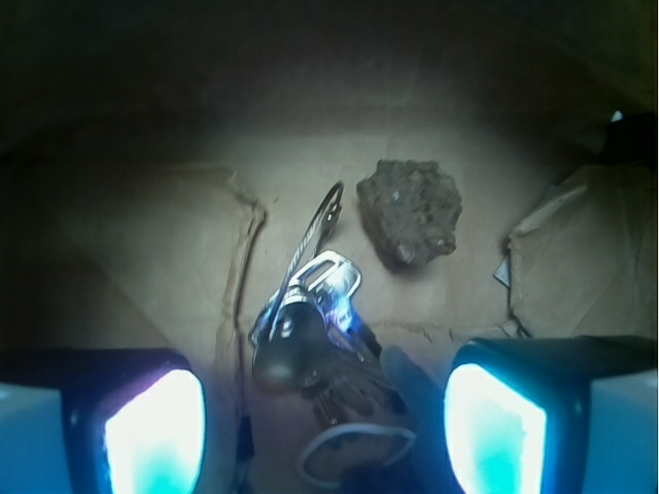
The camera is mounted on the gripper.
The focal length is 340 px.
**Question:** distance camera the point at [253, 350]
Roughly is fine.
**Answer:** Depth: 11 cm.

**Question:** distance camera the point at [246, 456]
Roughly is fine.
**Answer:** Depth: 11 cm.

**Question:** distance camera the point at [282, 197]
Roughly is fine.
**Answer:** Depth: 12 cm.

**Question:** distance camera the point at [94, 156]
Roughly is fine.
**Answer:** Depth: 12 cm.

